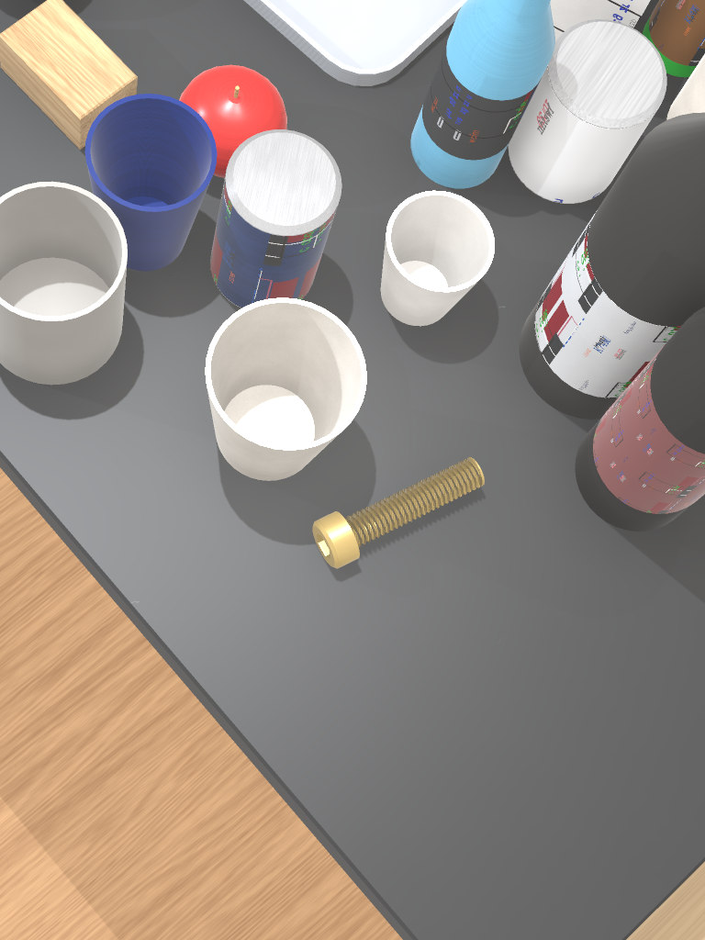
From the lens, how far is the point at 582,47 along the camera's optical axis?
3.442ft

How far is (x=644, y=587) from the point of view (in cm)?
106.9

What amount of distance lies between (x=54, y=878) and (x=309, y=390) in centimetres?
99.0

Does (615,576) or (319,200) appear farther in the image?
(615,576)

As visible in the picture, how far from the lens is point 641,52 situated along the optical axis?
1.05 metres

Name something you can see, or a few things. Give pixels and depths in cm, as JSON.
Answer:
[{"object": "block", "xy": [64, 68], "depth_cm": 106.9}]

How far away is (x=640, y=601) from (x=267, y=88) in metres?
0.39

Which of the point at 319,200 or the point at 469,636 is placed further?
the point at 469,636

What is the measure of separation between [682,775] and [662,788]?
1.5cm

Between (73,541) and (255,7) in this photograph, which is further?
(255,7)

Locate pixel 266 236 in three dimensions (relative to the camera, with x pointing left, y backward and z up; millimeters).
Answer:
(48, -977, 131)

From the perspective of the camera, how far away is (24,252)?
1.05 metres

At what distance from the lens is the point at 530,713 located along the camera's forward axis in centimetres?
103.4

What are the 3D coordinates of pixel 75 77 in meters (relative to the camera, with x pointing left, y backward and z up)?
(0.169, -1.069, 0.240)

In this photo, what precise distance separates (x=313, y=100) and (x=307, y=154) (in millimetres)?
162

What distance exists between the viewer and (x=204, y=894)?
188.4 cm

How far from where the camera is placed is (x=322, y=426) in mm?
1045

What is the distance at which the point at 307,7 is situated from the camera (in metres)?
1.15
